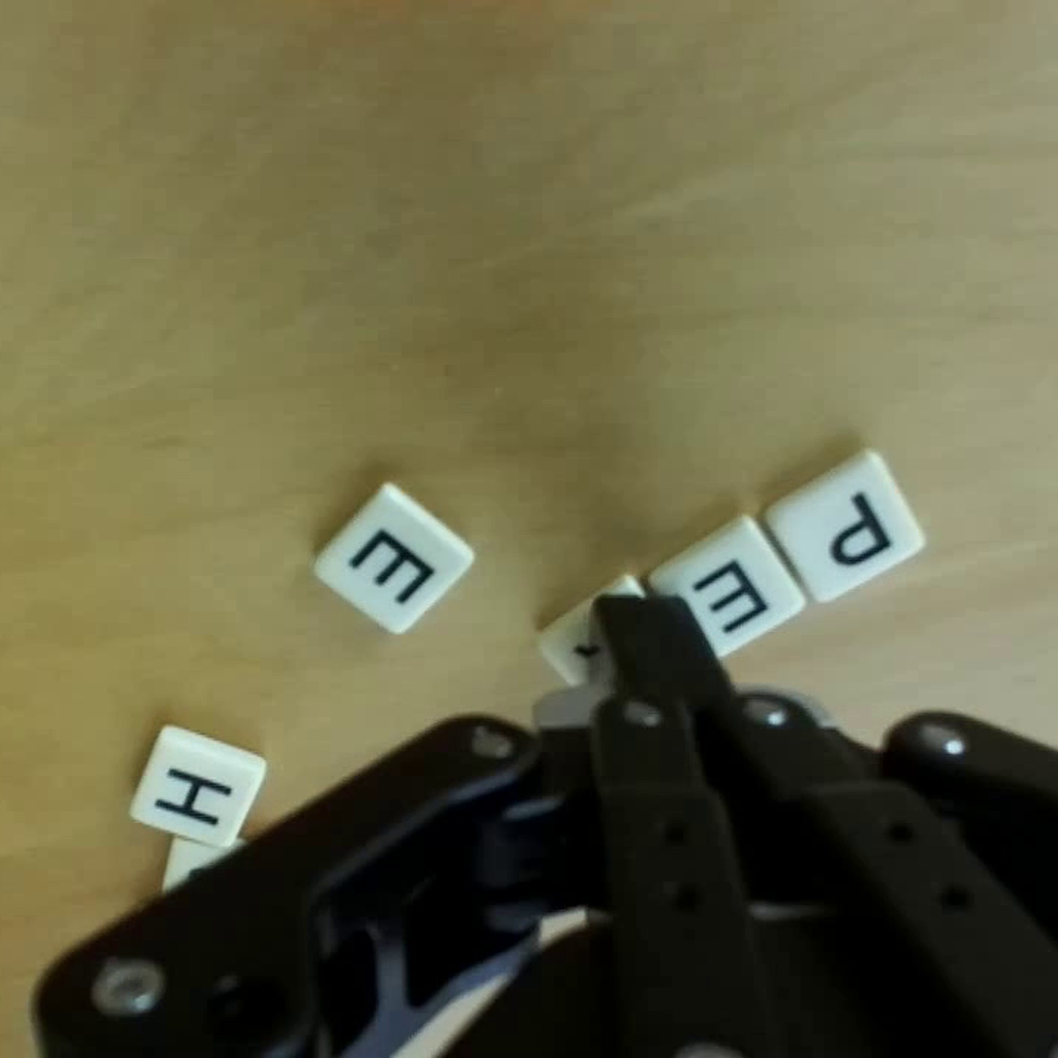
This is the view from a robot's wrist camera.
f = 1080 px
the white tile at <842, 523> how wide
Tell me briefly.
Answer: In reality, the white tile at <842, 523> is 0.019 m wide.
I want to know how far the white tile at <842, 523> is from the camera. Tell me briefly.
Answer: The white tile at <842, 523> sits 0.166 m from the camera.
